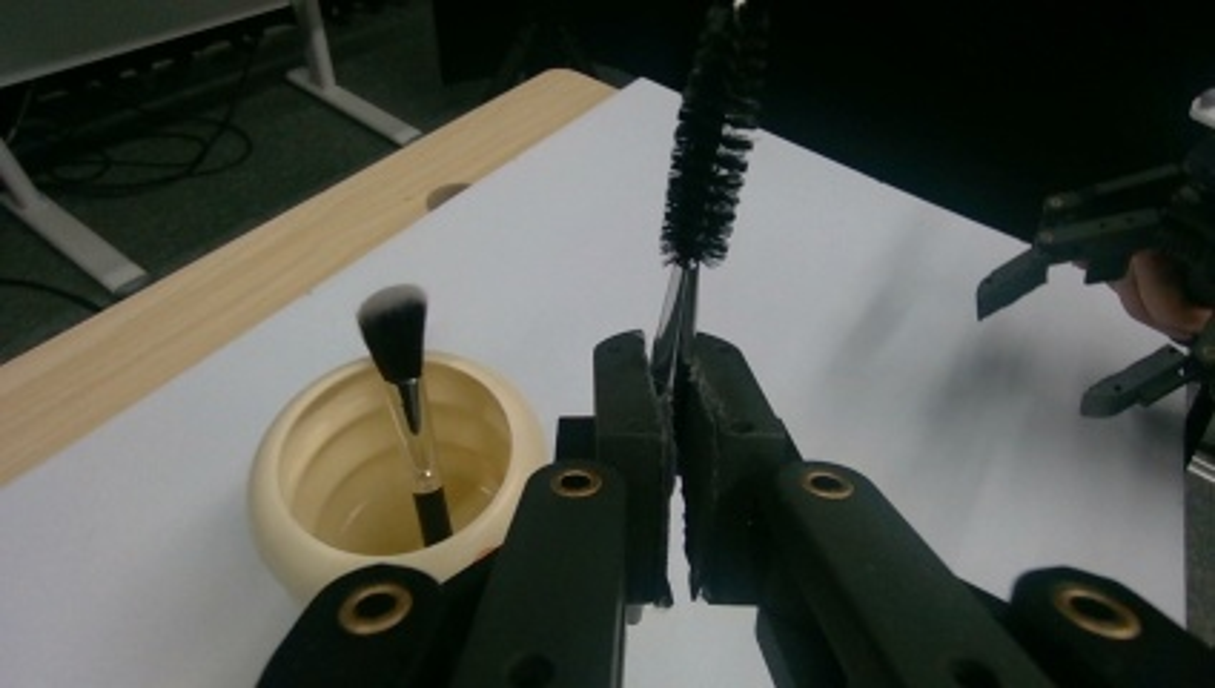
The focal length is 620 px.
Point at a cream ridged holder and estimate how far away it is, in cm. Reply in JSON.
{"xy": [330, 503], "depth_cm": 26.4}
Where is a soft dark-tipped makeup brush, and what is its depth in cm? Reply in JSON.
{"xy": [394, 308], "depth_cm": 21.8}
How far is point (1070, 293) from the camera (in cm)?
47.5
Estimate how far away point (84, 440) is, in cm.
30.6
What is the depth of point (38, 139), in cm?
147.6
